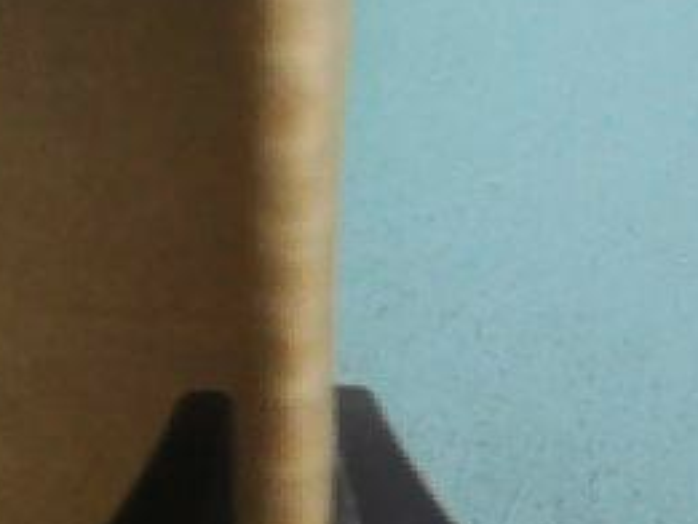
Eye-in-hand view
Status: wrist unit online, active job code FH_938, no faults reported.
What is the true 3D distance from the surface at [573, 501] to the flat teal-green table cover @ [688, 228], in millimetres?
107 mm
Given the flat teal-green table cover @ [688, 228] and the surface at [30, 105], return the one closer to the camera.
the surface at [30, 105]
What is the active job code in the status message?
The active job code is FH_938.
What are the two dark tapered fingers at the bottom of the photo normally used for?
Gripping and holding things
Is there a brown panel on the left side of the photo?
Yes, a brown panel fills the left side.
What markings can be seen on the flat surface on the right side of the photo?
It is scattered with small dark specks.
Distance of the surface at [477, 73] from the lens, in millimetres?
483 mm
